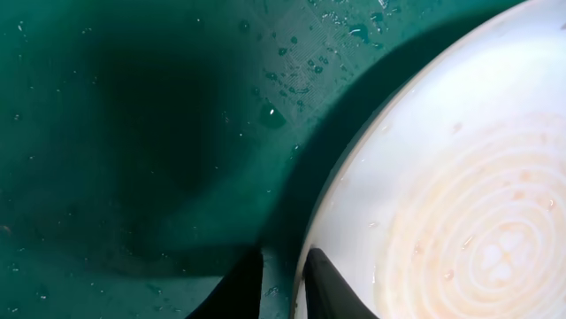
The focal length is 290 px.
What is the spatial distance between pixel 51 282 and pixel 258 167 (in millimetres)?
71

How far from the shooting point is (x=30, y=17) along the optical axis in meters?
0.068

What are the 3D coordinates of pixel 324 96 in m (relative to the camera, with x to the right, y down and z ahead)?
(0.012, -0.019, 0.087)

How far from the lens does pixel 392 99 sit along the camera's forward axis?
89mm

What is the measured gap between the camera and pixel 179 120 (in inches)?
3.17

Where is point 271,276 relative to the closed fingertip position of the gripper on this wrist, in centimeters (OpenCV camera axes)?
(-0.4, 0.6, 0.4)

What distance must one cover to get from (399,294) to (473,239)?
3.6cm

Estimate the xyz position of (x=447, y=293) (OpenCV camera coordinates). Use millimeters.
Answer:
(64, 53, 113)

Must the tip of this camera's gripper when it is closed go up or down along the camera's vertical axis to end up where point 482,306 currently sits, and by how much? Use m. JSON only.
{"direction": "down", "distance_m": 0.027}

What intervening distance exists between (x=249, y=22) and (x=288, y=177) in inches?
1.82

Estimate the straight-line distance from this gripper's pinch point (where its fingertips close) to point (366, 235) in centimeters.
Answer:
3.0

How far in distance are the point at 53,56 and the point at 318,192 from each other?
8.2 centimetres

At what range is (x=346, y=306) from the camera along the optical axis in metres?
0.060

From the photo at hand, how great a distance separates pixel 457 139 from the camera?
0.097m

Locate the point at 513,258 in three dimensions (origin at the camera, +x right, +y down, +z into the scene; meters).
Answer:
(0.093, 0.040, 0.116)

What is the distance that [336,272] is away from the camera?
76 mm

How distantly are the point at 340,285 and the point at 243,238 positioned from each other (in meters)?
0.037

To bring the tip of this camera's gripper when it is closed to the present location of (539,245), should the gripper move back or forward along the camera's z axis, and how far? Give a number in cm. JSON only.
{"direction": "forward", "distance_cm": 2.2}

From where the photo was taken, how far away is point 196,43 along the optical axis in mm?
77

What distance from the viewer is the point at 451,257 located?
10.9 centimetres

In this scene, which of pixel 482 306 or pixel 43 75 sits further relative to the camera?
pixel 482 306

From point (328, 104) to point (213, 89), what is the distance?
34mm

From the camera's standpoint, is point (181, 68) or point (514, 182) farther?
point (514, 182)

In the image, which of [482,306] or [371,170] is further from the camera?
[482,306]

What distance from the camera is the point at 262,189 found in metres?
0.091
